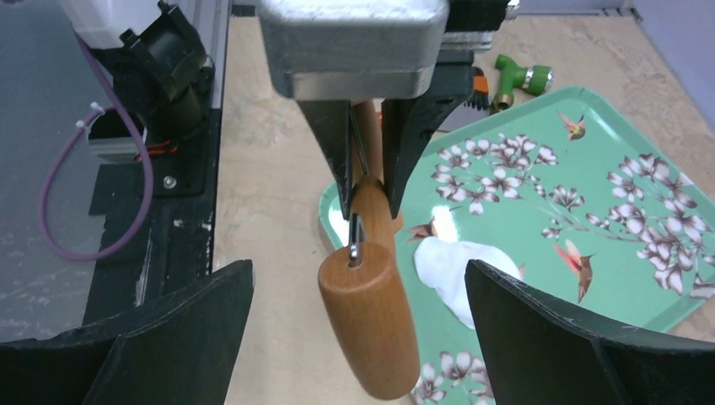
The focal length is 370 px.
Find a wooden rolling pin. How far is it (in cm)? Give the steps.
Pixel: (363, 294)
Opposite edges: (323, 298), (401, 282)
Size in pixels = sqrt((401 - 323)**2 + (298 - 282)**2) = 80 px
True size ~ 2.7 cm
Distance from the camera = focal length * true size / size in pixels = 370 * 2.7 / 80 = 12.5 cm
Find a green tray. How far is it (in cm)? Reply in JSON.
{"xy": [592, 190], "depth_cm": 47.0}
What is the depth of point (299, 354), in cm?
34.9
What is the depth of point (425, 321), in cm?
37.4
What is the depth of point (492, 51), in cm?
58.0
